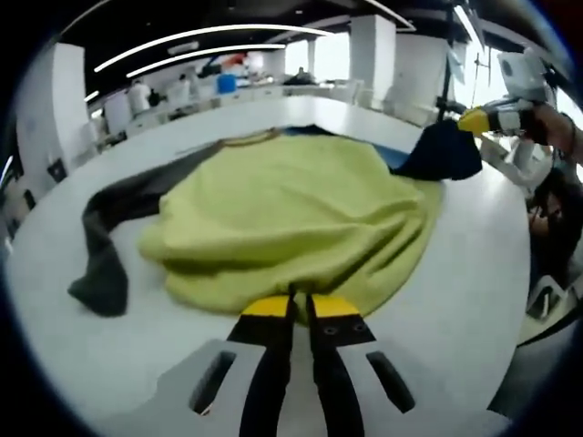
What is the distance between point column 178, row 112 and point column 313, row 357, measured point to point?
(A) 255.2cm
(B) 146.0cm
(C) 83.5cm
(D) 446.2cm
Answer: (D) 446.2cm
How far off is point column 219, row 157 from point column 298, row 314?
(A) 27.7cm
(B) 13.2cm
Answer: (A) 27.7cm
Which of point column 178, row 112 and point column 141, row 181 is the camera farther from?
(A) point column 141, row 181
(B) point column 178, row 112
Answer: (B) point column 178, row 112
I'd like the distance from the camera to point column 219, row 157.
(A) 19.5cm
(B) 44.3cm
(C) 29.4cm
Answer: (C) 29.4cm
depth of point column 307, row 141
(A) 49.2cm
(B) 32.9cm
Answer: (B) 32.9cm
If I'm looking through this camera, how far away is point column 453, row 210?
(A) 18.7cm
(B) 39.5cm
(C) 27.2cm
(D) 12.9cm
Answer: (A) 18.7cm
